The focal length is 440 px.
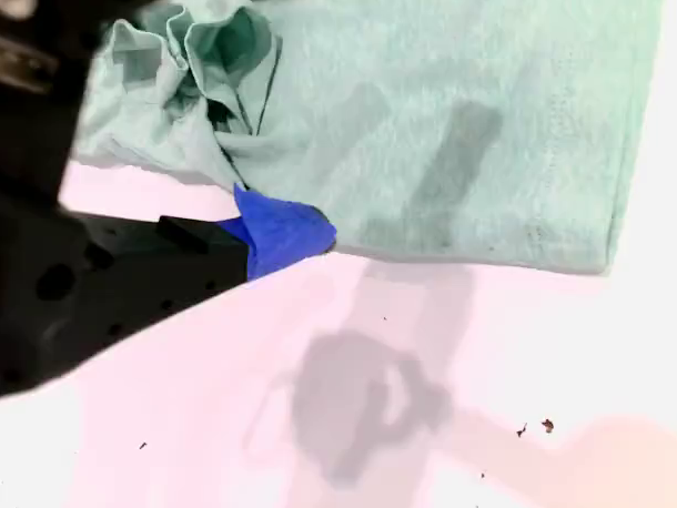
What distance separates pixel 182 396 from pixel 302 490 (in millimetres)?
71

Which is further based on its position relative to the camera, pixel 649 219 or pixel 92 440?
pixel 92 440

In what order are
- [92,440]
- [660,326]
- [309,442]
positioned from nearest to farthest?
[660,326] → [309,442] → [92,440]

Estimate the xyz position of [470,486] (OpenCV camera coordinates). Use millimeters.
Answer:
(34, 60, 110)

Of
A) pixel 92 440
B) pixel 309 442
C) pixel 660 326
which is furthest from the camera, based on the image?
pixel 92 440

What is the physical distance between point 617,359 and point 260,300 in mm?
116

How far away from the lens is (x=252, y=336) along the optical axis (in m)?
0.165

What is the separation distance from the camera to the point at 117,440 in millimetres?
202

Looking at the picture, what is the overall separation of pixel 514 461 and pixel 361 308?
0.060 m

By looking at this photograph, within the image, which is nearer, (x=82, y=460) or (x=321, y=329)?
(x=321, y=329)

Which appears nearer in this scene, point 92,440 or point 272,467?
point 272,467

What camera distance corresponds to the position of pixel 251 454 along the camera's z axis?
154 mm

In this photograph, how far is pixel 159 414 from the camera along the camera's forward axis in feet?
0.617

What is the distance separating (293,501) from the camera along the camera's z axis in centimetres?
14.0

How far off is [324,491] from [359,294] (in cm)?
6.2

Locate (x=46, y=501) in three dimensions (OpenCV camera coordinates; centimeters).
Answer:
(-15.1, 12.8, 22.5)

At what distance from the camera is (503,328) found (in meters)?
0.113

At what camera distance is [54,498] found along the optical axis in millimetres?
222

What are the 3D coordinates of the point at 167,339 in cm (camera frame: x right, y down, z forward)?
(-7.6, 3.8, 19.4)

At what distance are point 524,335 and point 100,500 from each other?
0.670 feet

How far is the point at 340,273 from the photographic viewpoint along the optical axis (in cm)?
14.7

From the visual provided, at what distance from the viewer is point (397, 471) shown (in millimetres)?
122

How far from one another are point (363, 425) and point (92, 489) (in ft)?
0.514
